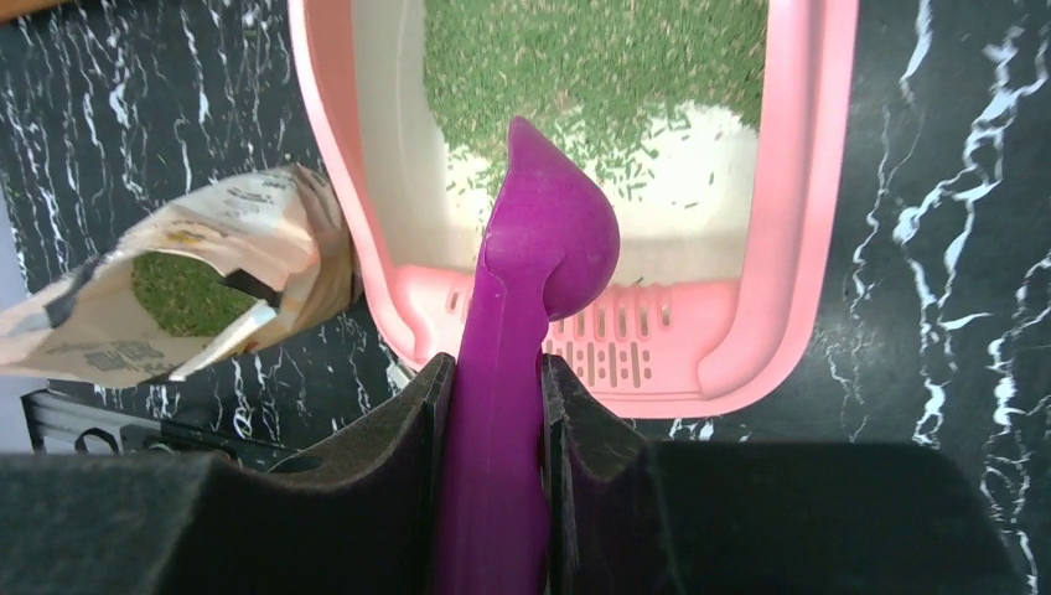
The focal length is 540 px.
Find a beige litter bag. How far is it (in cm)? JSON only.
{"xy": [257, 223], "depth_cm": 34.2}
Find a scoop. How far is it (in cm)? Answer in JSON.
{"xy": [549, 253], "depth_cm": 16.1}
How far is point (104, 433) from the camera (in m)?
0.647
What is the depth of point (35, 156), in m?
0.629
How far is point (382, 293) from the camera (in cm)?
34.1
